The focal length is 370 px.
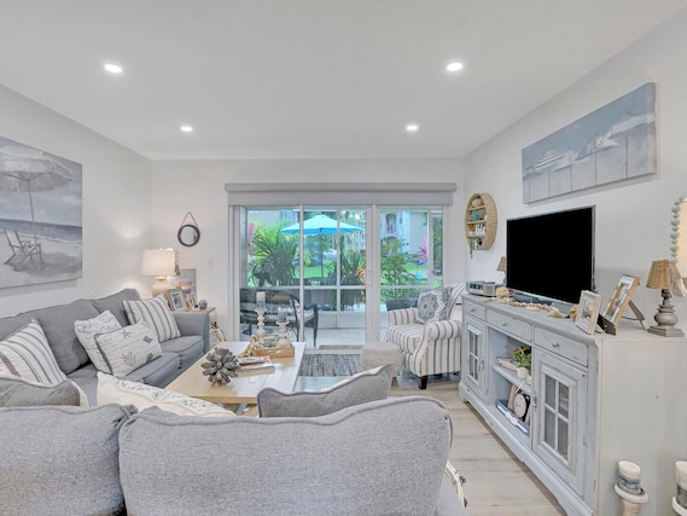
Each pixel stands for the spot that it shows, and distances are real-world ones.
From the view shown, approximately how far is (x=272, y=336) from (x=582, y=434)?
7.34 ft

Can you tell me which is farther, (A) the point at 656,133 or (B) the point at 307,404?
(A) the point at 656,133

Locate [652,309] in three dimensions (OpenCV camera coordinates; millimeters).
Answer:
(1585, 267, 1949)

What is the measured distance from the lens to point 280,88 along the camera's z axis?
8.32ft

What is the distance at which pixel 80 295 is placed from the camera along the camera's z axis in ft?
10.6

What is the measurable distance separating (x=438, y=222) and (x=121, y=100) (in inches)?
141

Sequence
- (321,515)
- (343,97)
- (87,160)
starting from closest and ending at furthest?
(321,515) < (343,97) < (87,160)

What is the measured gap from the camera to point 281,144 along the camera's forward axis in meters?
3.87

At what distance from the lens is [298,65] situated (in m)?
2.23

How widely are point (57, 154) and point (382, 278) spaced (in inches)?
138

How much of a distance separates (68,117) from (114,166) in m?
0.72

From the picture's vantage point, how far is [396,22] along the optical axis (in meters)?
1.82

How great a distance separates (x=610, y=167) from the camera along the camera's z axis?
7.20 feet

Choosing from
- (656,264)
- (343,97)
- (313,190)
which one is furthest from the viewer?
(313,190)

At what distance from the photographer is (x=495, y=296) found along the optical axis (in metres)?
3.10

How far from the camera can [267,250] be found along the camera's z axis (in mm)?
4726

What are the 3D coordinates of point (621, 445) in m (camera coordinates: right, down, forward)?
(1.24, 0.83, 1.69)

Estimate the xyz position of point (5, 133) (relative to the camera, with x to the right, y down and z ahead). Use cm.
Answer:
(-235, -86, 248)

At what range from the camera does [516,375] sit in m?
2.54

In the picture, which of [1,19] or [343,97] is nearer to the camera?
[1,19]

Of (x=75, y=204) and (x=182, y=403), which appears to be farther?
(x=75, y=204)

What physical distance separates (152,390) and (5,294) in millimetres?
2167

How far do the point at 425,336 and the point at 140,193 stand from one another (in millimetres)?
3566
